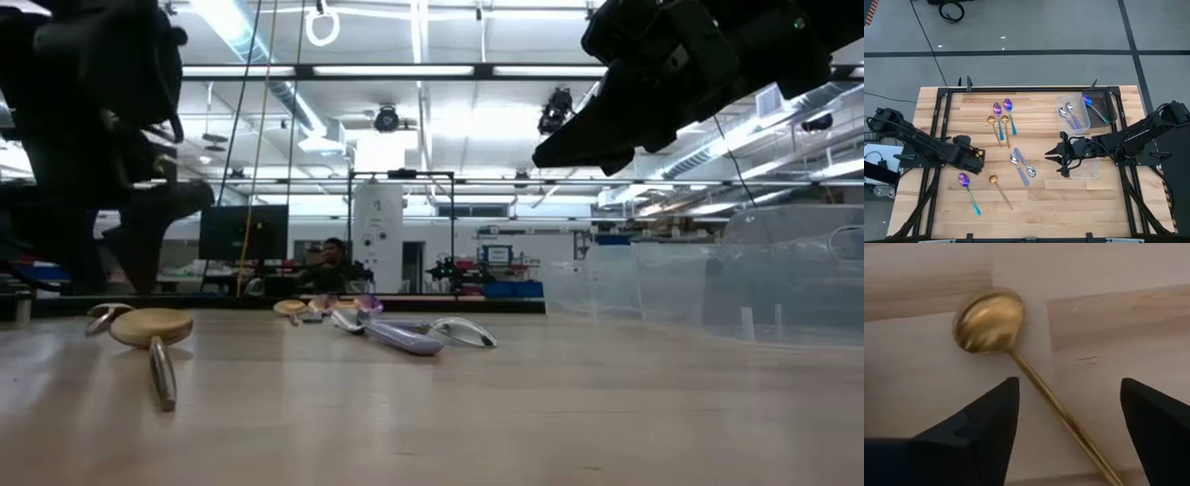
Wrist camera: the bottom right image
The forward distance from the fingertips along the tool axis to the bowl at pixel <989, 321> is 2.1cm.
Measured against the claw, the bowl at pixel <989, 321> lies left.
